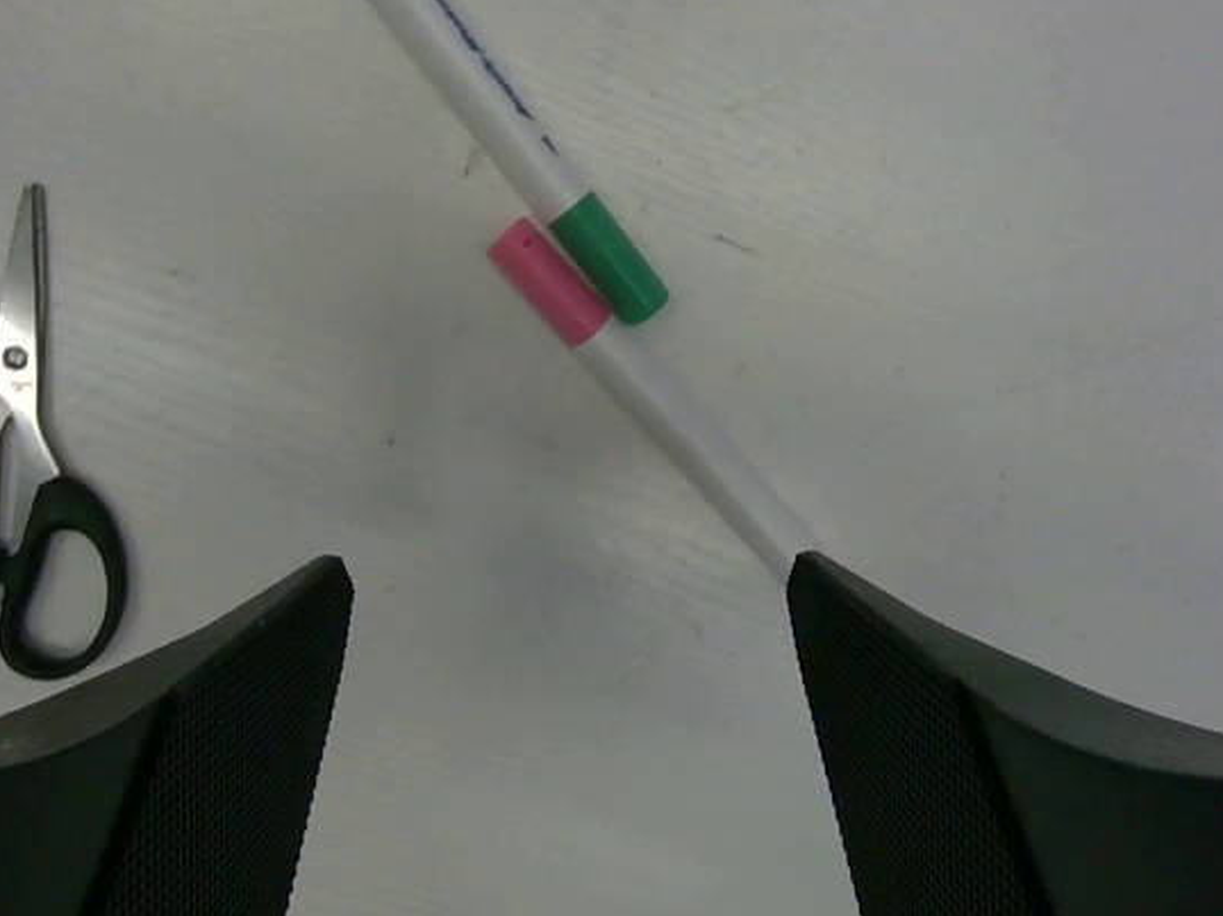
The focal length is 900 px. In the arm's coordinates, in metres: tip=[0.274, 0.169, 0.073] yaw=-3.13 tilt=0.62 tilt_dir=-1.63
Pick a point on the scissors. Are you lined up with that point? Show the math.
Scissors: pixel (37, 503)
Spot straight below the gripper: (558, 443)
Error right in the image ~ -0.123 m
Error up in the image ~ -0.011 m
Image right, in the arm's axes = (cos(yaw), sin(yaw)) = (cos(-3.13), sin(-3.13)) = (-1.000, -0.012)
Image up, in the arm's axes = (-sin(yaw), cos(yaw)) = (0.012, -1.000)
Move = error right * image right + error up * image up = -0.123 * (-1.000, -0.012) + (-0.011) * (0.012, -1.000) = (0.123, 0.012) m
Goal = tip + move = (0.274, 0.169) + (0.123, 0.012) = (0.397, 0.181) m
Distance to move = sqrt(0.123**2 + 0.012**2) = 0.124 m
Lined up (within 0.02 m)? 0.124 >= 0.02, so no
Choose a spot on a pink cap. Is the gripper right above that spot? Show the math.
Pink cap: pixel (521, 253)
Spot straight below the gripper: (558, 443)
Error right in the image ~ -0.007 m
Error up in the image ~ 0.045 m
Image right, in the arm's axes = (cos(yaw), sin(yaw)) = (cos(-3.13), sin(-3.13)) = (-1.000, -0.012)
Image up, in the arm's axes = (-sin(yaw), cos(yaw)) = (0.012, -1.000)
Move = error right * image right + error up * image up = -0.007 * (-1.000, -0.012) + 0.045 * (0.012, -1.000) = (0.008, -0.045) m
Goal = tip + move = (0.274, 0.169) + (0.008, -0.045) = (0.282, 0.124) m
Distance to move = sqrt(0.008**2 + (-0.045)**2) = 0.046 m
Lined up (within 0.02 m)? 0.046 >= 0.02, so no
